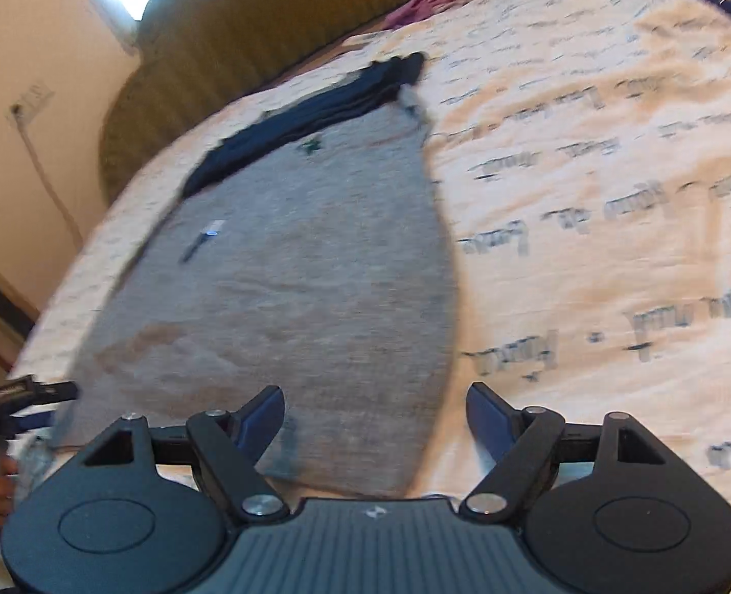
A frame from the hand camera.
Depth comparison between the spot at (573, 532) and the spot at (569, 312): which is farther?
the spot at (569, 312)

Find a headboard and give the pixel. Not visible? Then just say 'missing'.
(257, 27)

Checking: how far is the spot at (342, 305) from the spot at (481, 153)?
That's roughly 14.3 centimetres.

